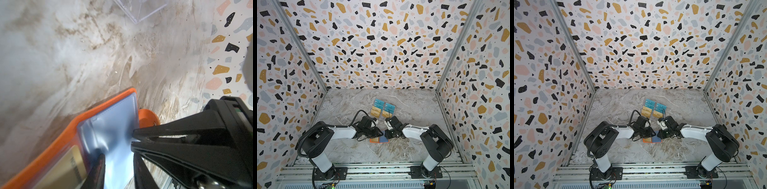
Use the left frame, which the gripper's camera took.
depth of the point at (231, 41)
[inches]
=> around 19 in
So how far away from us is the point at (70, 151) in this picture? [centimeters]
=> around 7 cm
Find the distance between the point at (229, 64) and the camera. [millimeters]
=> around 499 mm
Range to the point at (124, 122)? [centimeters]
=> around 11 cm
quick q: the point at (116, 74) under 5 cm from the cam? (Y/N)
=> N
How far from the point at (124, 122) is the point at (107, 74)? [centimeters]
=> around 5 cm
